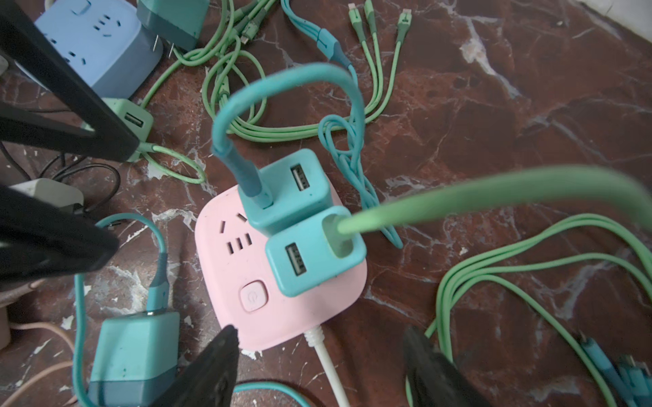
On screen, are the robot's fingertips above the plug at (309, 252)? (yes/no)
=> no
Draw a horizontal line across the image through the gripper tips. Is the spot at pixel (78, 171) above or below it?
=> above
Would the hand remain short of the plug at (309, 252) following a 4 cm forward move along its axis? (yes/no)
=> no
